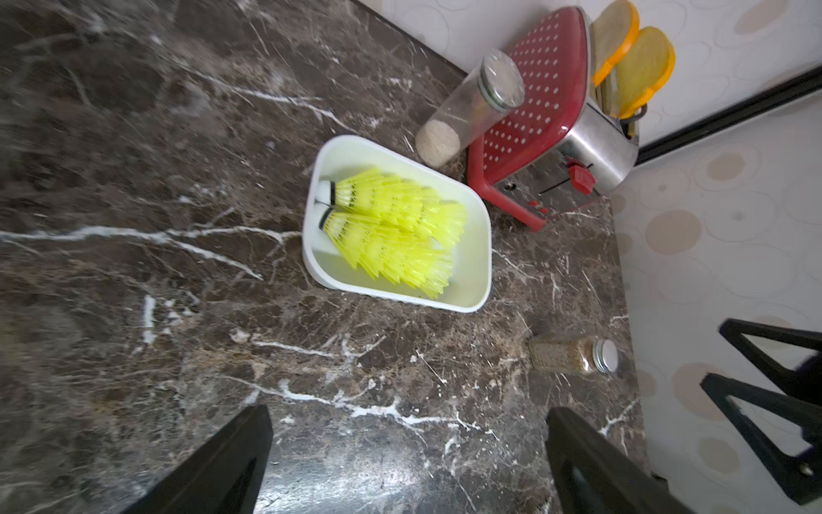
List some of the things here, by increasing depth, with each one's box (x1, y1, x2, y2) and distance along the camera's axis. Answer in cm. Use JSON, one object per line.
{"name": "yellow shuttlecock", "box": [310, 204, 453, 298], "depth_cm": 32.4}
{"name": "clear glass jar", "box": [415, 49, 525, 168], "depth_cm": 32.6}
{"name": "white plastic container", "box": [302, 135, 491, 313], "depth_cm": 32.8}
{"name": "yellow shuttlecock", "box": [316, 168, 467, 250], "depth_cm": 35.4}
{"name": "glass spice jar", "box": [528, 335, 619, 375], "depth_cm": 42.0}

